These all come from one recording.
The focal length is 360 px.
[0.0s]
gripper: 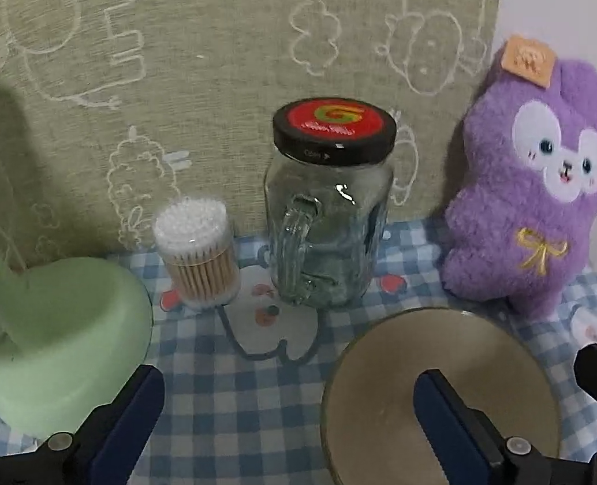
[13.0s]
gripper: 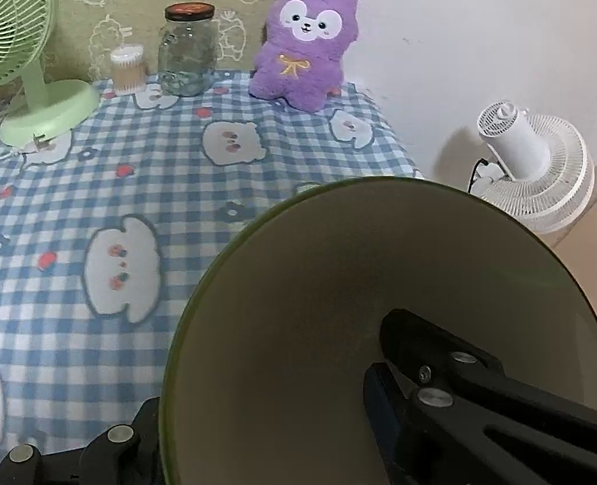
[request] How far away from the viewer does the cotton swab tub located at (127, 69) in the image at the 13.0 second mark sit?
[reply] The range from the camera to the cotton swab tub located at (127, 69) in the image at the 13.0 second mark is 44.5 cm.
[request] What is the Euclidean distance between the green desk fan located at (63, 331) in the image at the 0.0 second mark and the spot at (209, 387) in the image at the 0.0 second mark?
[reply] The actual distance between the green desk fan located at (63, 331) in the image at the 0.0 second mark and the spot at (209, 387) in the image at the 0.0 second mark is close to 12.4 cm.
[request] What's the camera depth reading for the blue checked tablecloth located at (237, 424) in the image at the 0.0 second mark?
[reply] The blue checked tablecloth located at (237, 424) in the image at the 0.0 second mark lies at roughly 20.0 cm from the camera.
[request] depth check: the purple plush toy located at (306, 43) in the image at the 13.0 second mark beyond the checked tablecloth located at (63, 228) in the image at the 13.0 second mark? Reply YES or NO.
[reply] YES
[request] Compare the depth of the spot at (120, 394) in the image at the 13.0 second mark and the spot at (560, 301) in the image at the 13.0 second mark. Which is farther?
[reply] Comparing the spot at (560, 301) in the image at the 13.0 second mark and the spot at (120, 394) in the image at the 13.0 second mark, the more distant object is the spot at (120, 394) in the image at the 13.0 second mark.
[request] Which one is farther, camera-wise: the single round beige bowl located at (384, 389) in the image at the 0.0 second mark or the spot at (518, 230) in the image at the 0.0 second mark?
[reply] Of the single round beige bowl located at (384, 389) in the image at the 0.0 second mark and the spot at (518, 230) in the image at the 0.0 second mark, the one with the larger depth is the spot at (518, 230) in the image at the 0.0 second mark.
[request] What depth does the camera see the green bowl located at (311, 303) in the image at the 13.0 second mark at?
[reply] The green bowl located at (311, 303) in the image at the 13.0 second mark appears at a camera distance of 10.6 cm.
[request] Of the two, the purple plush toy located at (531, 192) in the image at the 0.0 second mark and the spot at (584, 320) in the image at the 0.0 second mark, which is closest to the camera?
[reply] Between the purple plush toy located at (531, 192) in the image at the 0.0 second mark and the spot at (584, 320) in the image at the 0.0 second mark, the lens is nearest to the purple plush toy located at (531, 192) in the image at the 0.0 second mark.
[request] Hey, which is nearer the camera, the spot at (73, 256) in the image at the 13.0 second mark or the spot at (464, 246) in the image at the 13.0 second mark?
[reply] Looking at the spot at (73, 256) in the image at the 13.0 second mark and the spot at (464, 246) in the image at the 13.0 second mark, the camera sits closer to the spot at (464, 246) in the image at the 13.0 second mark.
